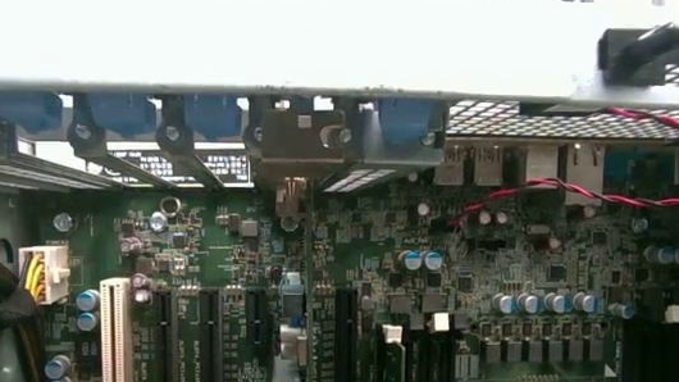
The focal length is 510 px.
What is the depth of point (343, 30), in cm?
7.9
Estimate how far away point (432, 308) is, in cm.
23.5
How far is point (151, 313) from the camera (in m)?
0.226
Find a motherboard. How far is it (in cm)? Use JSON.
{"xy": [441, 315], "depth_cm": 22.0}
